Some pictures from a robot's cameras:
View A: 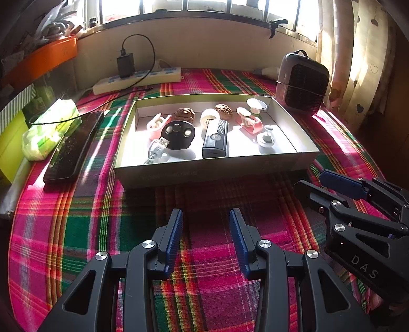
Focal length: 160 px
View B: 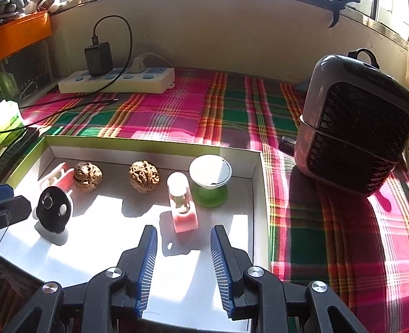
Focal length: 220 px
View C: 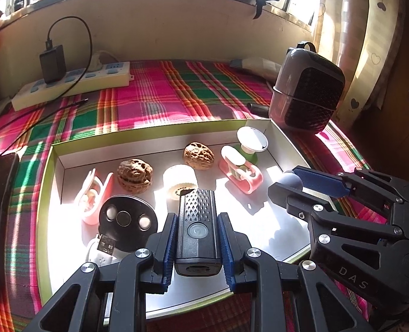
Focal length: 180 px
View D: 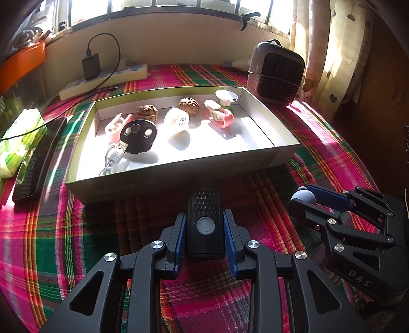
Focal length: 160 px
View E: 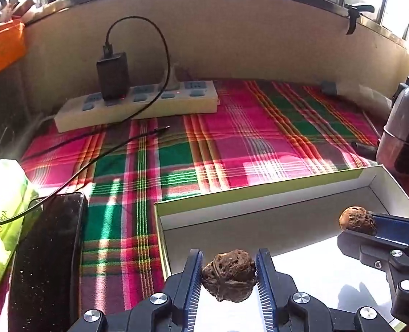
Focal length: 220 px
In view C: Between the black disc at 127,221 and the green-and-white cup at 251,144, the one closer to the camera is the black disc.
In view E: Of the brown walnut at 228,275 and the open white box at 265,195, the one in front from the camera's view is the brown walnut.
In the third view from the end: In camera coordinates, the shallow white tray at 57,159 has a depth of 13.4 cm.
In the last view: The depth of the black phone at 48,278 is 12.7 cm.
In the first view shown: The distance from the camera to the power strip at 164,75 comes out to 36.2 cm.
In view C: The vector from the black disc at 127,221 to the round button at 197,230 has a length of 4.7 cm.
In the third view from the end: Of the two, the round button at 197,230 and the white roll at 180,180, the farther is the white roll.
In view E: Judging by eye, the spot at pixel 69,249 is 14.7 cm from the camera.
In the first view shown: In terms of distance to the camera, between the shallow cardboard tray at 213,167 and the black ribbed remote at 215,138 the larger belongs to the black ribbed remote.
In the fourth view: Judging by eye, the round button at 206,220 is 10.7 cm from the camera.
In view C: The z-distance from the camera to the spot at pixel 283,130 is 27.1 cm.
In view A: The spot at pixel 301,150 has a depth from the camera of 20.8 cm.
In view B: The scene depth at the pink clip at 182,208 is 15.9 cm.
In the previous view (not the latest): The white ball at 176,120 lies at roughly 17.3 cm from the camera.
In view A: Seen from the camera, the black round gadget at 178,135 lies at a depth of 19.9 cm.
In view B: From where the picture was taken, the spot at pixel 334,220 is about 18.0 cm away.
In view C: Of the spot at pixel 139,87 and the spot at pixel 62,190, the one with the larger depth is the spot at pixel 139,87.
